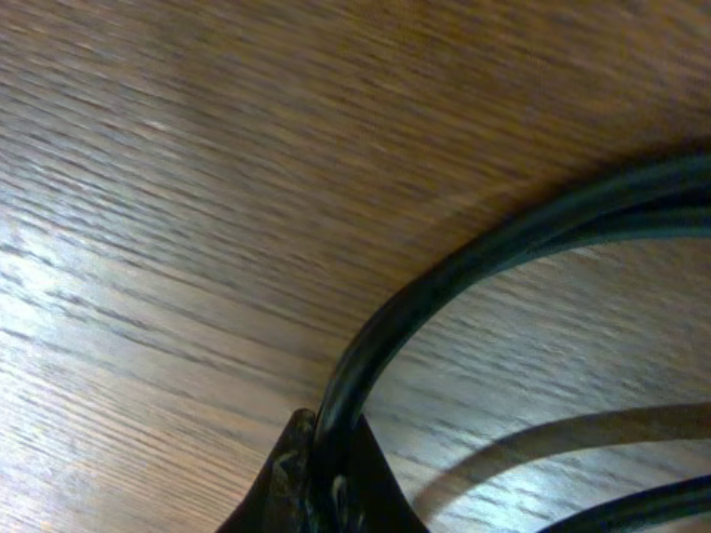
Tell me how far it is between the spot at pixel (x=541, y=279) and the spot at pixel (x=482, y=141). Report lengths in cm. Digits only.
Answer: 2.6
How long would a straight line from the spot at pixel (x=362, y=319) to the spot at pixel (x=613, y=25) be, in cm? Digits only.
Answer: 6.1
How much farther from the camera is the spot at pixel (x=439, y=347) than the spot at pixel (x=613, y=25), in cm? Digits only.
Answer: 2.3
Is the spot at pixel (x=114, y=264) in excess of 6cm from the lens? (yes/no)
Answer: yes
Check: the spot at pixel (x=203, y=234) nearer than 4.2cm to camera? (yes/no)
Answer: no
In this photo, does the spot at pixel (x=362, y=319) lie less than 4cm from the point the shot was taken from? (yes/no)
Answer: no
